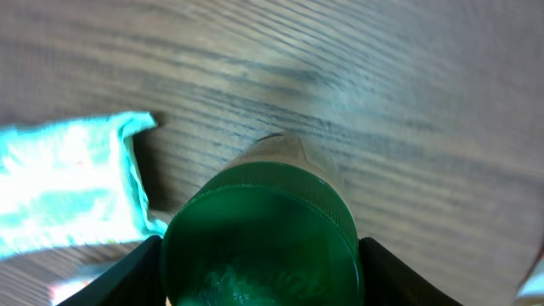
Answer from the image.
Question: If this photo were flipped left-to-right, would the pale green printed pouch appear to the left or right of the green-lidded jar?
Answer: right

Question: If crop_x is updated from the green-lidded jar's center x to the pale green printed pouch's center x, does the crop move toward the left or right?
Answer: left

